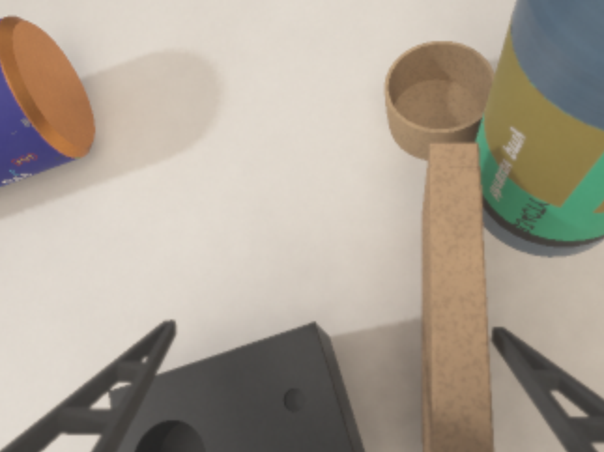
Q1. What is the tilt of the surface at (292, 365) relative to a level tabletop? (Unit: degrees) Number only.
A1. 0

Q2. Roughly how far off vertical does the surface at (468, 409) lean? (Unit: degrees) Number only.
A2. 90

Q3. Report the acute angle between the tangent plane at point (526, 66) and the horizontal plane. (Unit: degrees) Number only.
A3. 89

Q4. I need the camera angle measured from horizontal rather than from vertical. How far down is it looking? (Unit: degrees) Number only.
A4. 68

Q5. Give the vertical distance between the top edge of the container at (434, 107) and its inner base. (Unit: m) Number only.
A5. 0.03

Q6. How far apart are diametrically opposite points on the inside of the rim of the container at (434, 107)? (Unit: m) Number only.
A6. 0.05

